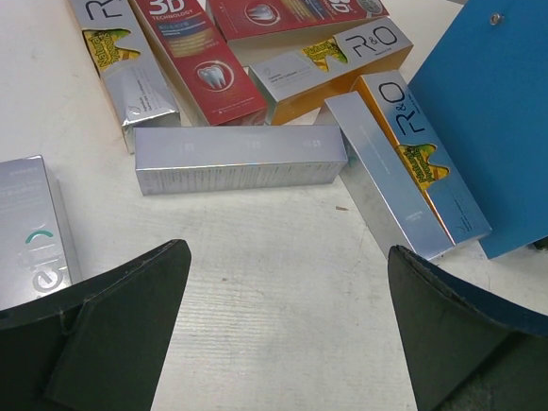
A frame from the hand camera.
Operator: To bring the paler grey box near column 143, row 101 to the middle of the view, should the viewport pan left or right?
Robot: Left.
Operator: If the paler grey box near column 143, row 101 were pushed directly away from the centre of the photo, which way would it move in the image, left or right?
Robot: Left.
